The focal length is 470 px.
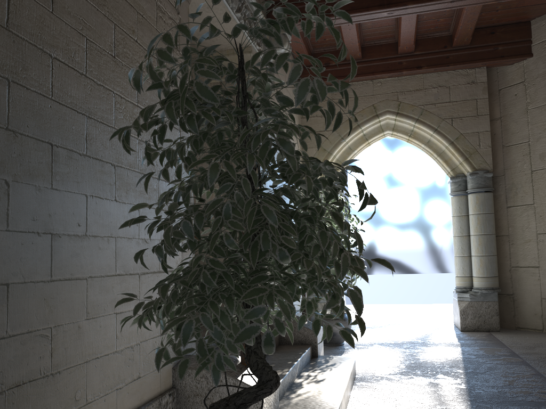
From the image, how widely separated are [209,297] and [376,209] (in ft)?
21.1

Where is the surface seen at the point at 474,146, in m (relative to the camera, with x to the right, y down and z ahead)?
(2.26, -0.90, 5.28)

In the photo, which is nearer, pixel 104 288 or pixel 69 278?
pixel 69 278

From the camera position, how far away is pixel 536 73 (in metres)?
5.03

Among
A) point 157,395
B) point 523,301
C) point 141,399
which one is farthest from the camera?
point 523,301

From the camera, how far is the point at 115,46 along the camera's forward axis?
1798 millimetres

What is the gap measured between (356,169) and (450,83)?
15.4 ft

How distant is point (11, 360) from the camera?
1.24m

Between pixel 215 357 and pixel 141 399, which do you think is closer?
pixel 215 357

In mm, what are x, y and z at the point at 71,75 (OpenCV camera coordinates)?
(-653, -489, 1531)

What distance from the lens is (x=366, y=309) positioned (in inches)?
298

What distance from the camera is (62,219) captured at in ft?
4.78

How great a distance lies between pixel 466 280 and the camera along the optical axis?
17.5 ft

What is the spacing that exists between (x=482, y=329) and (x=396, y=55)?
3.21 m

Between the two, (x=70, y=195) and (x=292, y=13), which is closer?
(x=292, y=13)

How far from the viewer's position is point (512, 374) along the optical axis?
3306mm

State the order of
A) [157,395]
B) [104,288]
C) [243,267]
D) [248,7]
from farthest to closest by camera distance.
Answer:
[248,7]
[157,395]
[104,288]
[243,267]

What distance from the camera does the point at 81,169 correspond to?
156 cm

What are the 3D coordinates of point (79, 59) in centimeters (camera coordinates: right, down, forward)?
(-65, -56, 157)

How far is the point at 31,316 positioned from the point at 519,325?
5.18 meters

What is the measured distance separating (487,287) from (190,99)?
4820 mm

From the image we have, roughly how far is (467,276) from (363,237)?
220 cm

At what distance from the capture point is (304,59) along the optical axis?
5.46 metres
